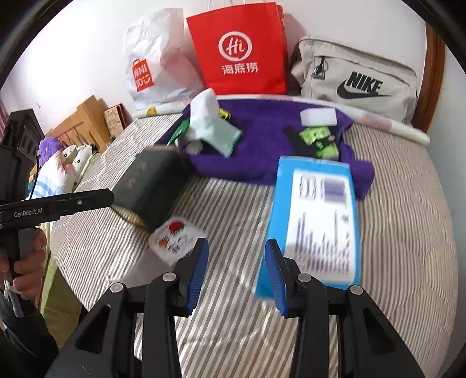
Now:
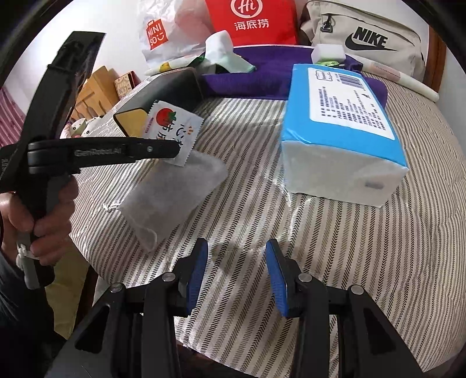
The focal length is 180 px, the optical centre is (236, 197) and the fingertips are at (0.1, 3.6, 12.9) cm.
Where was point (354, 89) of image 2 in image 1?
[335, 210]
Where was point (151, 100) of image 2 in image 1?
[141, 200]
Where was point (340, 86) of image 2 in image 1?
[321, 208]
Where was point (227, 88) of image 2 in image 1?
[213, 171]
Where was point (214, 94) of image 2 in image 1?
[200, 173]
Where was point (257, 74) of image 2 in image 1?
[243, 159]
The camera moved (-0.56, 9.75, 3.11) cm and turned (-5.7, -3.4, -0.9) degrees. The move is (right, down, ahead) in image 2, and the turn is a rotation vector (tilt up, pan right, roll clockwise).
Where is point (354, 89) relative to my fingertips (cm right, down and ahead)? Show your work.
Same point in image 1: (335, 210)
Lens distortion: too large to triangulate
Depth ≈ 11.5 cm
Right of the camera ≈ 10.8 cm
Down from the camera ≈ -9.8 cm
Offset = (right, down, depth) − fingertips = (10.8, -9.8, 11.5) − (0.1, 3.6, 12.9) = (10.7, -13.4, -1.4) cm
Is that point where the fingertips would close? no
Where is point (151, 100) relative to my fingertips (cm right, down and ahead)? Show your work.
Same point in image 1: (141, 200)
Lens distortion: too large to triangulate
Depth ≈ 17.4 cm
Right of the camera ≈ -10.2 cm
Down from the camera ≈ -11.6 cm
Offset = (right, down, depth) − fingertips = (-10.2, -11.6, 17.4) − (0.1, 3.6, 12.9) = (-10.3, -15.2, 4.5) cm
Is that point where the fingertips would close? no
